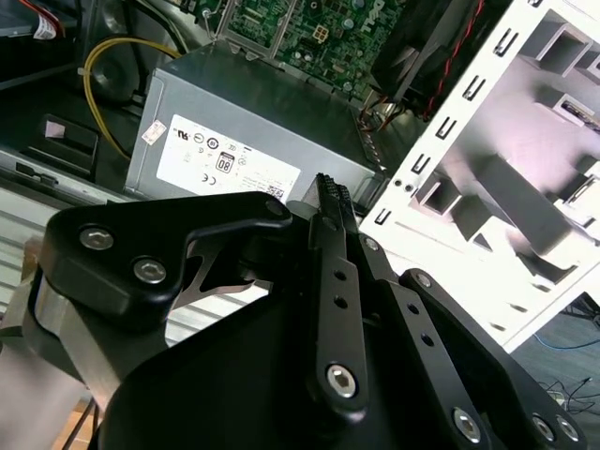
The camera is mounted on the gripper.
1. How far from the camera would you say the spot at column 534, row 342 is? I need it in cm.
about 173.6 cm
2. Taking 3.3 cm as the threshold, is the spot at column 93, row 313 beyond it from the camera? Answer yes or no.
yes
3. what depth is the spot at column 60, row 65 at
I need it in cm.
about 30.8 cm
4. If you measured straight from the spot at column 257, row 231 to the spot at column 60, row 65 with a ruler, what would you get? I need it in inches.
about 12.1 in
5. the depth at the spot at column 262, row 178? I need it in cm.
about 22.2 cm
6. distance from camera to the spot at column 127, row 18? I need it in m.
about 0.313 m
